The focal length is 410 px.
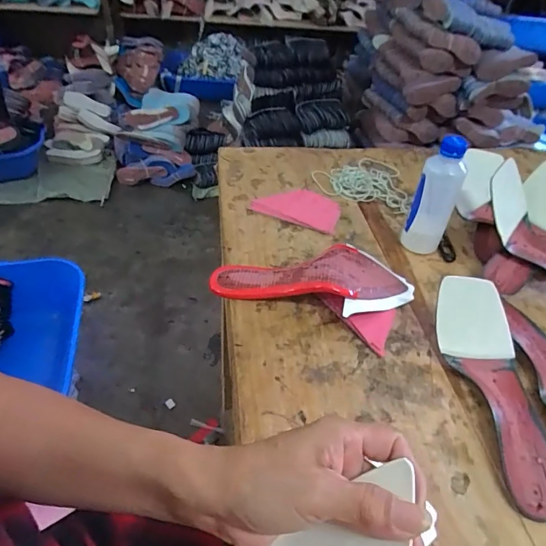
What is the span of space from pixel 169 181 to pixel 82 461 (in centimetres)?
170.6

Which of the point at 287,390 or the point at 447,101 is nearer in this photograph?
the point at 287,390

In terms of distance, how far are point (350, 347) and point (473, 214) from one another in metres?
0.360

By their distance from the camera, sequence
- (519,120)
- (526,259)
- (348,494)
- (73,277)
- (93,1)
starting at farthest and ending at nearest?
1. (93,1)
2. (519,120)
3. (73,277)
4. (526,259)
5. (348,494)

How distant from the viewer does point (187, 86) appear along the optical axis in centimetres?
256.6

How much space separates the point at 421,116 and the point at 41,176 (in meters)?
1.685

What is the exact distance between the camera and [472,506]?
374 mm

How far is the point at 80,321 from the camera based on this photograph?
1.310 meters

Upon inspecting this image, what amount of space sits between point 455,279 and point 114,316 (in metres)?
1.135

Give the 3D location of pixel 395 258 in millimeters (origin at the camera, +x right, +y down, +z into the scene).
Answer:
(186, -23, 623)

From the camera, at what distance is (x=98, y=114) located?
2.054 metres

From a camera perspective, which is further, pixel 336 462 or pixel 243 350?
pixel 243 350

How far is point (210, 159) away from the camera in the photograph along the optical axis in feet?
6.182

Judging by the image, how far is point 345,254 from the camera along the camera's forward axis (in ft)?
1.773

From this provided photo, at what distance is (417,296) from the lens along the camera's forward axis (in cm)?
56.4

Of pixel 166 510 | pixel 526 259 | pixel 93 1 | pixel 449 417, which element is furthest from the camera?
pixel 93 1

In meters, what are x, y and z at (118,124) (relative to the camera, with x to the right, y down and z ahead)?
(-0.743, -0.717, 2.000)

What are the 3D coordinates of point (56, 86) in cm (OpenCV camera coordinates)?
(-123.4, -106.6, 237.3)

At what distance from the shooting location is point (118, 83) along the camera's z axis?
2306mm

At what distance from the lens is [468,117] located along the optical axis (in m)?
1.805

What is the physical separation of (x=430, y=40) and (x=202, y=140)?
1.063 m

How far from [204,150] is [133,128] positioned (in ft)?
1.025

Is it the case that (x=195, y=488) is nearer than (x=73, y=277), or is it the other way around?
(x=195, y=488)
